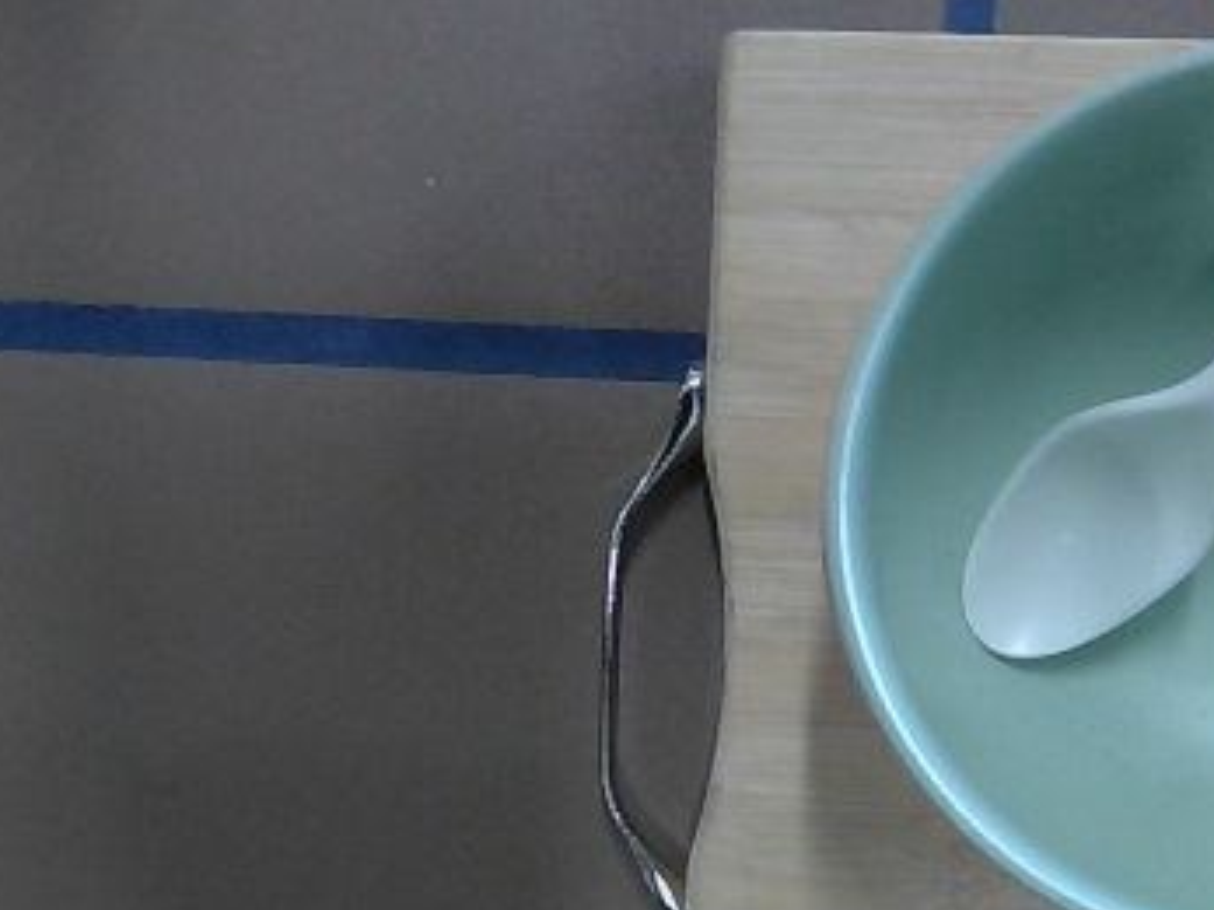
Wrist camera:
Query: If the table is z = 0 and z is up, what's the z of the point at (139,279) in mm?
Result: 0mm
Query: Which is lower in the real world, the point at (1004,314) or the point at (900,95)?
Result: the point at (900,95)
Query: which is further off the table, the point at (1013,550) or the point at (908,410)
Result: the point at (908,410)
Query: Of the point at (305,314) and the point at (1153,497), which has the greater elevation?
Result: the point at (1153,497)
